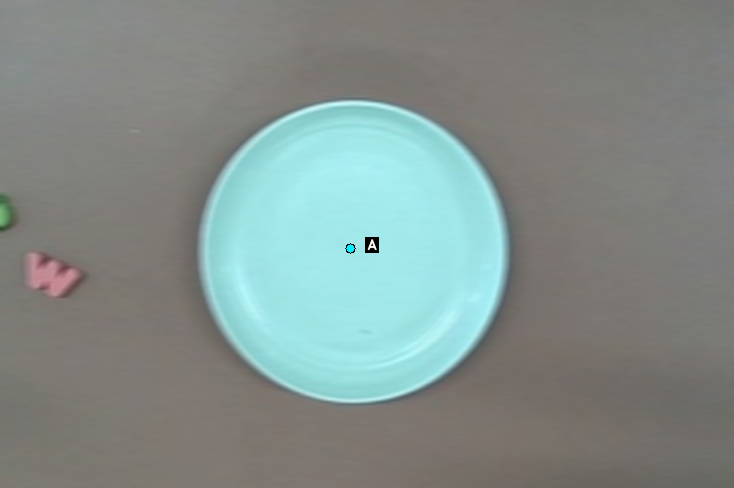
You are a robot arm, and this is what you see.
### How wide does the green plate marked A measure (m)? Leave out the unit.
0.199

